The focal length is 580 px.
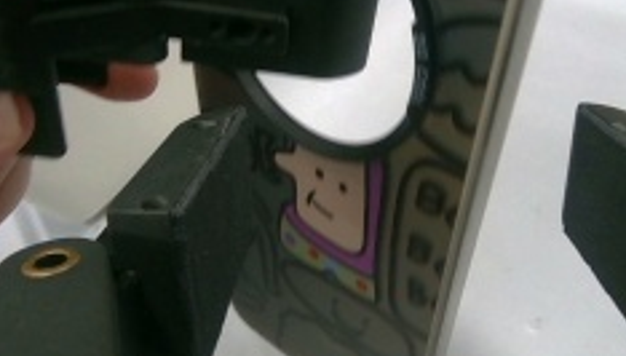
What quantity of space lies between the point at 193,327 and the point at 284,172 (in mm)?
69

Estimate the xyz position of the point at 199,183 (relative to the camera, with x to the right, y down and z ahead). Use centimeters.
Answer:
(-1.5, 0.1, 8.1)

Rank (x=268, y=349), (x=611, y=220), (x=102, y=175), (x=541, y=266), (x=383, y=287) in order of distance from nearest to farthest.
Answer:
1. (x=611, y=220)
2. (x=383, y=287)
3. (x=541, y=266)
4. (x=268, y=349)
5. (x=102, y=175)

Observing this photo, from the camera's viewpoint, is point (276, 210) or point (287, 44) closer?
point (287, 44)

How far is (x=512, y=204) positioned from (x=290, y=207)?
5.26 inches

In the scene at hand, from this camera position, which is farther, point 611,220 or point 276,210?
point 276,210

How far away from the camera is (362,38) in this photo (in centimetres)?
11.9

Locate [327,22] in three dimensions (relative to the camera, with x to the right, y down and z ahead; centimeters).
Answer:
(0.3, -3.1, 11.5)

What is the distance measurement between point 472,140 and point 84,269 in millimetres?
68

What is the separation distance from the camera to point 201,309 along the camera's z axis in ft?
0.267

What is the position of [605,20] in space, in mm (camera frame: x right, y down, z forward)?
(147, -79, 277)

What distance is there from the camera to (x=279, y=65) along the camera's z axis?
120 millimetres

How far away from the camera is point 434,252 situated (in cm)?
12.5

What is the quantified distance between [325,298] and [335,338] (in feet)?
0.049

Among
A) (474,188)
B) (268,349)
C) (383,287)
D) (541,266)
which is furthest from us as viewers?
(268,349)

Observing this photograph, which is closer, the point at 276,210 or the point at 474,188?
the point at 474,188

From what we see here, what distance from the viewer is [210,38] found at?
115 millimetres

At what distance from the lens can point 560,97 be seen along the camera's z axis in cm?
26.5

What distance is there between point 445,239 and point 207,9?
6.6cm

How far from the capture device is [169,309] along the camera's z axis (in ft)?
0.257

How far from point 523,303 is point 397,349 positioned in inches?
3.64

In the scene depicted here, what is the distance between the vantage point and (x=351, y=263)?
0.478ft

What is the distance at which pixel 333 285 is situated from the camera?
15.6 cm
